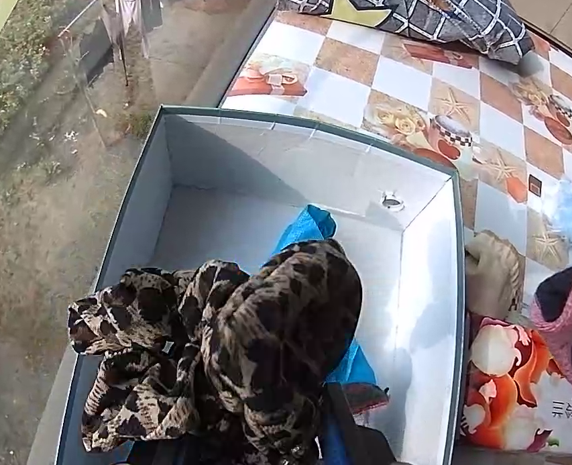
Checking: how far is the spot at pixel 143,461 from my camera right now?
8 cm
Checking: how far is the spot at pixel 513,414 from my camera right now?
23 cm
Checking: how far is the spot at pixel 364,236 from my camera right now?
34 cm
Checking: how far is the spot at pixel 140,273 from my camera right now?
10 cm
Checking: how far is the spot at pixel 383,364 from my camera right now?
30 cm
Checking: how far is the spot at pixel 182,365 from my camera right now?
9 cm
